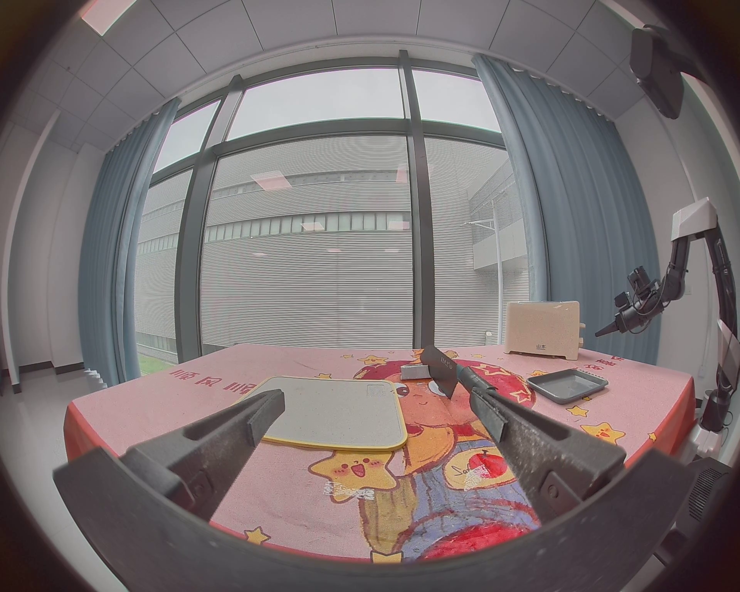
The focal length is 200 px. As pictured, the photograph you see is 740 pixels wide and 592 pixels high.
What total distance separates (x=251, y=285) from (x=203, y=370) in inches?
31.80

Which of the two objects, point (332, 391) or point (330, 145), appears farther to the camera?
point (330, 145)

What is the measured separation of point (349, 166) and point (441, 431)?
1.271m

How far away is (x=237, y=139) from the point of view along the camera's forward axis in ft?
3.411

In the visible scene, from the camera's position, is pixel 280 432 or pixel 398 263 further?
pixel 398 263

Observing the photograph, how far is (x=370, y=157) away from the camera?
106.5cm

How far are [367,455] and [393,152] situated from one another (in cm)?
135.4

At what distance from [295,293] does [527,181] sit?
1.383 m

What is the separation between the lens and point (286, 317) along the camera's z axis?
1.063 metres

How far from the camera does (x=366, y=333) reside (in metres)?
1.041

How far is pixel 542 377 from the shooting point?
307 mm

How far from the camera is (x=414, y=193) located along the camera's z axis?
3.238 feet

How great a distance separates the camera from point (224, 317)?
3.554ft

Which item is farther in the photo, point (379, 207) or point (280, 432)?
point (379, 207)

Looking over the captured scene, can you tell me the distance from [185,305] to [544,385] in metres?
1.617

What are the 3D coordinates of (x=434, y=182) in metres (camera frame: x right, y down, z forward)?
(0.378, -0.643, 1.053)

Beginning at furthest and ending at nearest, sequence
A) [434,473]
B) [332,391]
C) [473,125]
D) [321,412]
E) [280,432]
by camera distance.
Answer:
[473,125]
[332,391]
[321,412]
[280,432]
[434,473]

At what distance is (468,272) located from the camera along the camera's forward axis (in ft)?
3.368

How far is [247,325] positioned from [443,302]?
1.119 metres

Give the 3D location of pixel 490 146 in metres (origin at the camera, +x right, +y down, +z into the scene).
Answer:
(0.819, -0.993, 1.047)

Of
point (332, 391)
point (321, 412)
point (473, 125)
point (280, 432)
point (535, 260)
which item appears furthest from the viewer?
point (473, 125)

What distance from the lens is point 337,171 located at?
3.515 ft

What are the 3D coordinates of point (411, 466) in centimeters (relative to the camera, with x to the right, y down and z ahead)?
(4.3, 17.6, 16.3)
